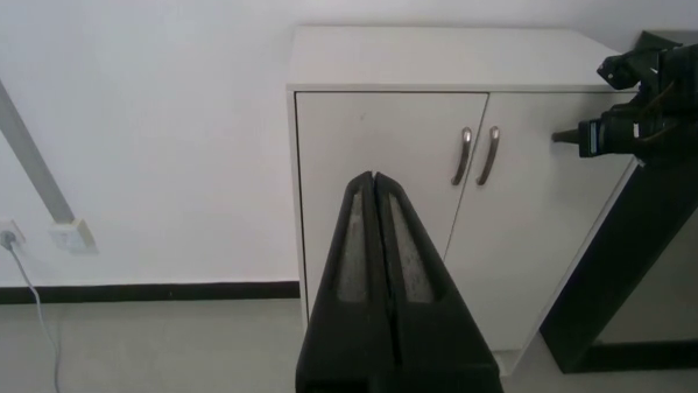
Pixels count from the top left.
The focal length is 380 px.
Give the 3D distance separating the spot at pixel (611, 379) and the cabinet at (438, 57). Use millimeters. 971 millimetres.
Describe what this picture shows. A black gripper points toward a white two-door cabinet against a pale wall, with a plugged-in cable on the left and a dark frame and black mechanical part on the right.
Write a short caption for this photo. Robot gripper facing a white cabinet
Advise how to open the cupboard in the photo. Pull the curved metal handles.
